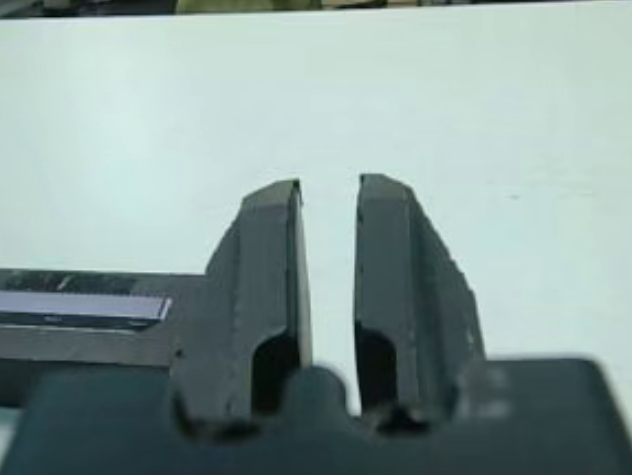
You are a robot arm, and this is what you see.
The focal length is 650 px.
(1) Estimate the distance from the camera to the point at <168, 113>. (Unit: cm) Tell me briefly.
Solution: About 50.3 cm.
(2) How much more remote from the camera is the point at <342, 14> than the point at <604, 117> in cm? Tell me briefly.
Solution: Depth difference is 27.5 cm.
(3) How far does the point at <265, 126> lie from the point of view of this shot in cm? Tell me briefly.
Solution: Depth: 46.3 cm.
(4) the depth at the point at <507, 315> in cm? Tell me briefly.
Solution: Around 26.9 cm.
(5) Checking: how far is the point at <613, 84> from my camera right now in cm? Tell me briefly.
Solution: Close to 46.3 cm.
